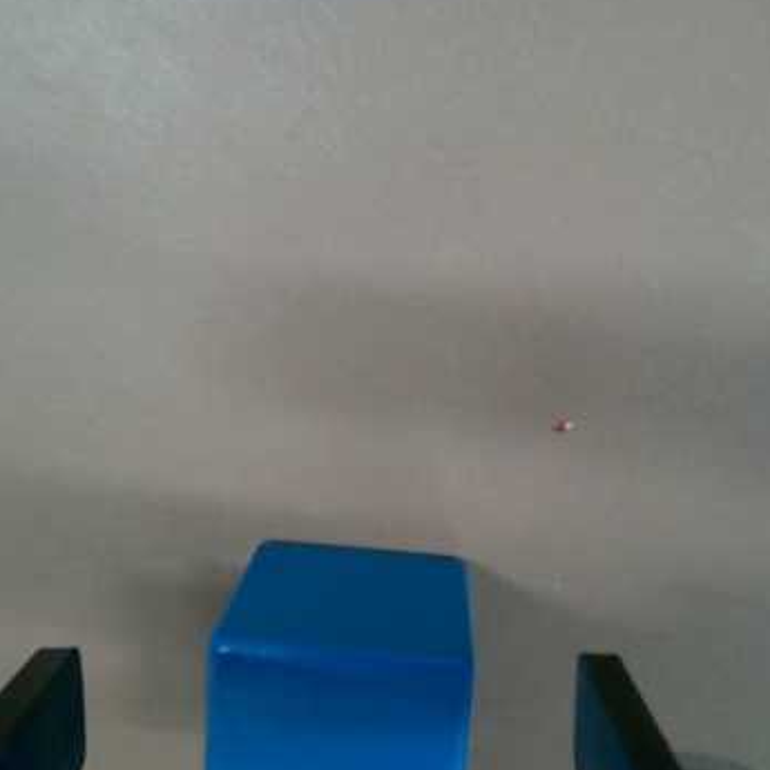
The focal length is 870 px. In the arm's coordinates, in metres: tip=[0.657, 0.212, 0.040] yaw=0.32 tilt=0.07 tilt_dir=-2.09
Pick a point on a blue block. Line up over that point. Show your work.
Blue block: at (340, 728)
Where the gripper would land: (339, 677)
Gap right in the image ≈ 0.000 m
Gap up in the image ≈ -0.009 m
Image right, in the arm's axes = (cos(yaw), sin(yaw)) = (cos(0.32), sin(0.32)) = (0.949, 0.315)
Image up, in the arm's axes = (-sin(yaw), cos(yaw)) = (-0.315, 0.949)
Move = gap right * image right + gap up * image up = 0.000 * (0.949, 0.315) + (-0.009) * (-0.315, 0.949) = (0.003, -0.009) m
New position = tip + move = (0.657, 0.212) + (0.003, -0.009) = (0.660, 0.203) m
Length of the move = sqrt(0.003^2 + (-0.009)^2) = 0.009 m
Already lined up (within 0.02 m)? 0.009 < 0.02, so yes
